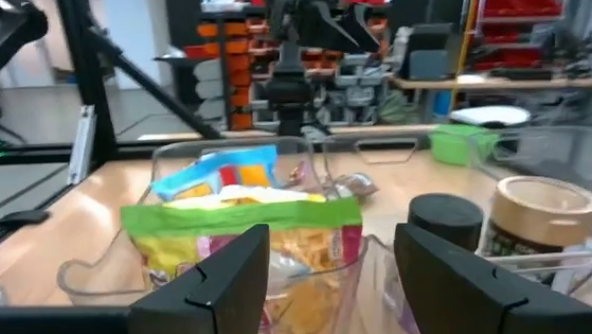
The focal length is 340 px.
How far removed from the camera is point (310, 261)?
175 mm

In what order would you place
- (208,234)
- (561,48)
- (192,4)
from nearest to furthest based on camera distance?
(208,234) < (561,48) < (192,4)

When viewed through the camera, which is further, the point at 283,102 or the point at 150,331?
the point at 283,102

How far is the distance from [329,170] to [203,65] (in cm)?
226.0

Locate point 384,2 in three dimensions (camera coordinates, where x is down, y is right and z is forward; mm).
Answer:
(-978, 531, 2054)

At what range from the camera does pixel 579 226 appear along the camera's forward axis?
21.3 centimetres

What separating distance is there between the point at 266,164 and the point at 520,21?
199.83 inches

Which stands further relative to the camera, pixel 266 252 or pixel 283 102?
pixel 283 102

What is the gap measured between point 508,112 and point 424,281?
7.622 feet

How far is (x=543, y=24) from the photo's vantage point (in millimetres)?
4138

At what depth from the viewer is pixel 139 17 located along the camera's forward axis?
14.588ft

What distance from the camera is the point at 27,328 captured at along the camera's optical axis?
0.112 feet

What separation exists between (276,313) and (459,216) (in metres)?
0.122

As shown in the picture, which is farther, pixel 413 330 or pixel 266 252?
pixel 413 330

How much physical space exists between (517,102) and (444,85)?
1.905 meters

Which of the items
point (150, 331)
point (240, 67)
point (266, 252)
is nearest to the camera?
point (150, 331)

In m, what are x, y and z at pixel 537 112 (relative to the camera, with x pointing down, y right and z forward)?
(-0.591, 2.644, 3.708)

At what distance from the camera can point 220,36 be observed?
8.066 ft

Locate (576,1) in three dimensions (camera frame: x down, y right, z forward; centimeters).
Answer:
(-204.4, 347.4, 422.9)

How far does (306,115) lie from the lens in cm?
67.7

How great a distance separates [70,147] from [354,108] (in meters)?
1.853

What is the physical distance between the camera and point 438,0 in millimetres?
4247

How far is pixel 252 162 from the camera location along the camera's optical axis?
29.7 cm
